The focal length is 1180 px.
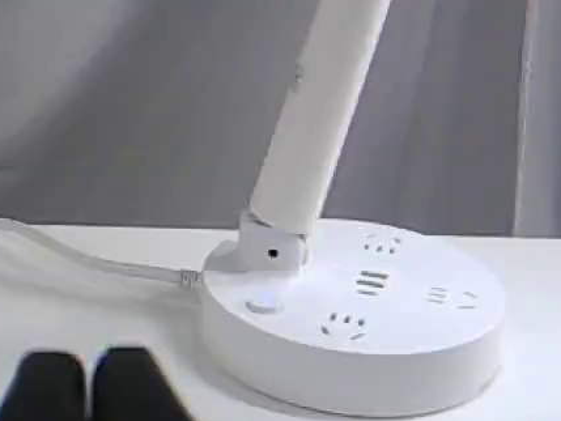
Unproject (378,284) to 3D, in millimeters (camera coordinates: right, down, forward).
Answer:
(47, 36, 596)

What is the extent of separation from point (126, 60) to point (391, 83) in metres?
0.242

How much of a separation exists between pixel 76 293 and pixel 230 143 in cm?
47.5

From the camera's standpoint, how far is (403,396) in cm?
54.5

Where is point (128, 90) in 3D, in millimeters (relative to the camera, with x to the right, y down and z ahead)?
(-136, -108, 1061)

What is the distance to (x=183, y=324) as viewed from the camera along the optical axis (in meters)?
0.612

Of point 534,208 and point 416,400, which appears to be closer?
point 416,400

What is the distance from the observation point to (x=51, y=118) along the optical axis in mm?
1055

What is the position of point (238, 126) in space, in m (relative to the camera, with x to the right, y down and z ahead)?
(-0.038, -0.077, 1.089)

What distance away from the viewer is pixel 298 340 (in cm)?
54.1

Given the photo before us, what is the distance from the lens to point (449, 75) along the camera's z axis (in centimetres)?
110.6

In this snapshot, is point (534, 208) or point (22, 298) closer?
point (22, 298)

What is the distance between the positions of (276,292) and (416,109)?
22.22 inches

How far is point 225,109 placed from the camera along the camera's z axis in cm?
108.3

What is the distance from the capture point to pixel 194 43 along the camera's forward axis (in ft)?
3.464

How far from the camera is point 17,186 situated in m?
1.068

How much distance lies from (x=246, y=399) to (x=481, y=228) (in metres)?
0.644

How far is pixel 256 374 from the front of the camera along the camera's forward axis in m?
0.553

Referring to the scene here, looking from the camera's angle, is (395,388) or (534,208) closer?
(395,388)

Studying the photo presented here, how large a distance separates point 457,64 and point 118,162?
318 mm

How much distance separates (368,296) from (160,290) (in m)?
0.122
